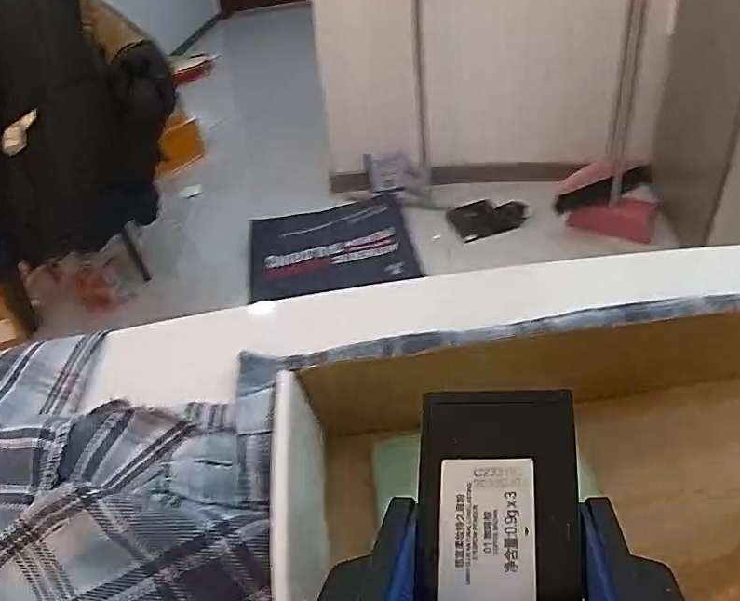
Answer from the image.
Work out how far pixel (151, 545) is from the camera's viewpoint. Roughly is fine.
Roughly 16 cm.
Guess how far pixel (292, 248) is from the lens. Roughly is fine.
Close to 151 cm.
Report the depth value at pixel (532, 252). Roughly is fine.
138 cm, roughly.
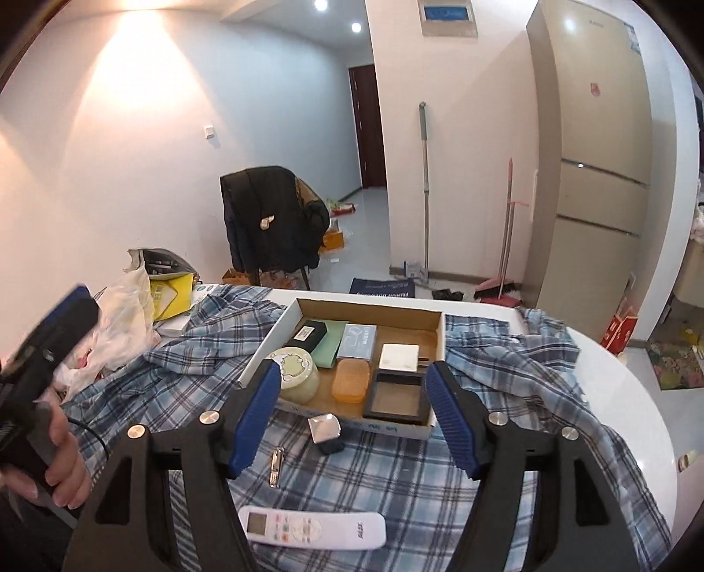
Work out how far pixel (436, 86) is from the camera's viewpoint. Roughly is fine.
Roughly 114 cm.
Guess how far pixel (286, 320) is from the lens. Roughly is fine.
Close to 42 cm.
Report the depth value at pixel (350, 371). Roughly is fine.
34 cm, roughly.
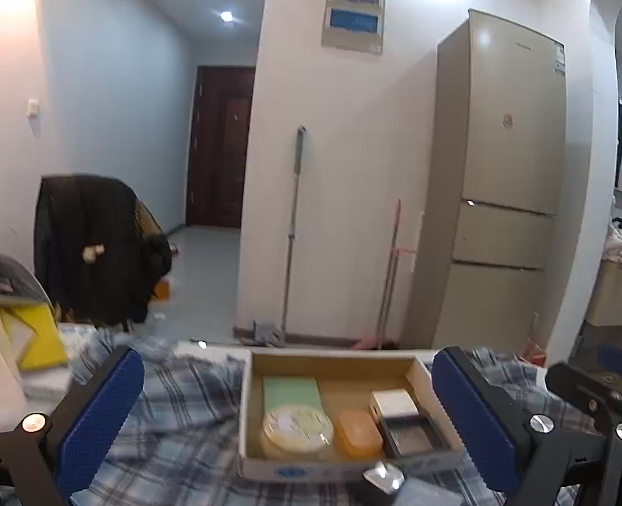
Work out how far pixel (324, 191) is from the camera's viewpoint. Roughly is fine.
Roughly 174 cm.
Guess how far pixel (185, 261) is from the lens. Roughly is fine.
Close to 310 cm.
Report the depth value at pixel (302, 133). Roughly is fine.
165 cm, roughly.
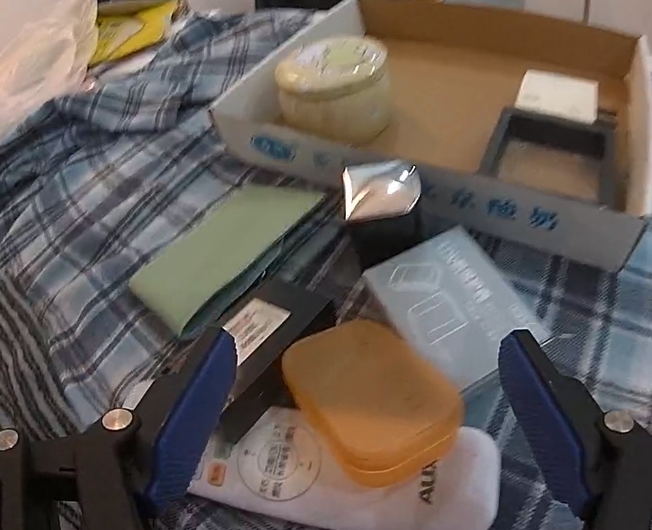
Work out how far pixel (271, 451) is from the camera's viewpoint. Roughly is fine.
Roughly 14 cm.
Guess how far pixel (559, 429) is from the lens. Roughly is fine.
Close to 7 cm.
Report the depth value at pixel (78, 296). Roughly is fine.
22 cm, roughly.
